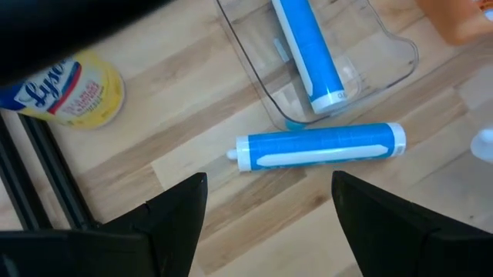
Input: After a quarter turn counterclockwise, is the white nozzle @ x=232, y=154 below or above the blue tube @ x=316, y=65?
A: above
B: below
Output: B
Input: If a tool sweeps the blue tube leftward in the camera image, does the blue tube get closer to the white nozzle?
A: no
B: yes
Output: B
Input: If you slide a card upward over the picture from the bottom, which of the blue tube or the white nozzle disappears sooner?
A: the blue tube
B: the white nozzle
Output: B
